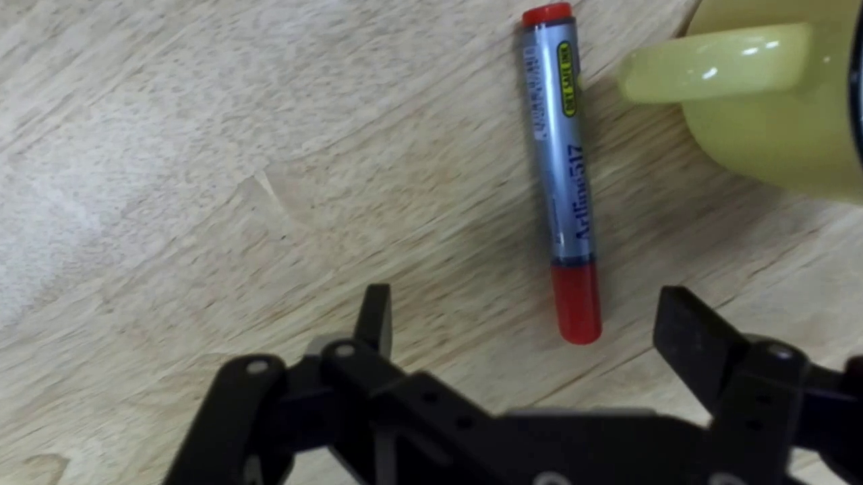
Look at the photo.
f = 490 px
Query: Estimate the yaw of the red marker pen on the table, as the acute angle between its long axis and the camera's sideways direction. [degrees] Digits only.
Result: 79
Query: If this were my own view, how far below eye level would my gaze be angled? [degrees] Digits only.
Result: 74
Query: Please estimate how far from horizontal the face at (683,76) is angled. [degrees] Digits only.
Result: 53
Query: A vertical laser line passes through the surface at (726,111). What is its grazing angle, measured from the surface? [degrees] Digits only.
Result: 5
